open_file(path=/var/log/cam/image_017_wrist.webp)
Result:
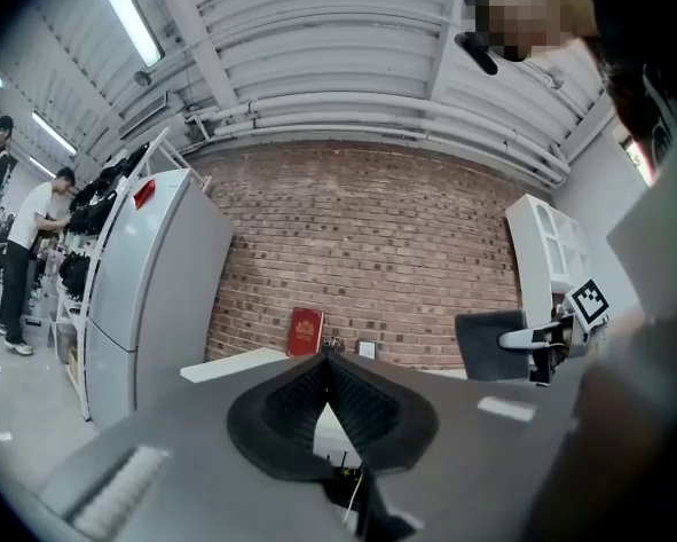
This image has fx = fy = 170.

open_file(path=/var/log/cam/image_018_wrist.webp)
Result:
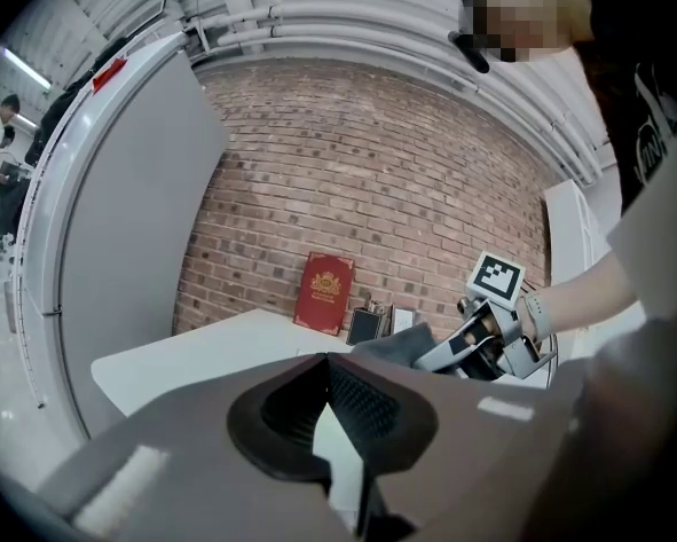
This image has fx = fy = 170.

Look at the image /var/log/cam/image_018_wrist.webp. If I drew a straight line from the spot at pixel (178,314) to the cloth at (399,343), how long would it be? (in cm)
96.3cm
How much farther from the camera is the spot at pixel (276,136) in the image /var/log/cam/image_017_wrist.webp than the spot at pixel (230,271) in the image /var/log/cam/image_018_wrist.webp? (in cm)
82.0cm
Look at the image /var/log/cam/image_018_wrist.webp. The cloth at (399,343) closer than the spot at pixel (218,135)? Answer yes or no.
Yes
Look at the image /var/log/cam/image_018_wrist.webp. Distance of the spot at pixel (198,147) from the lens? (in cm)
47.7cm
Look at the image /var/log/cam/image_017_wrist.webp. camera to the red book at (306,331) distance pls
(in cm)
87.5cm
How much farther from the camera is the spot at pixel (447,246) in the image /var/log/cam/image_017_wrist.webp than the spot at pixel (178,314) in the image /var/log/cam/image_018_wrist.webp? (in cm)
47.5cm
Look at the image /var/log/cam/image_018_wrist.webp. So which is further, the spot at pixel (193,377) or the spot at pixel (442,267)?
The spot at pixel (442,267)
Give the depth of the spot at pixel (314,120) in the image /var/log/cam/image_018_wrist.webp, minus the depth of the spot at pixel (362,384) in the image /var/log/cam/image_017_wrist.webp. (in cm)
68.1cm
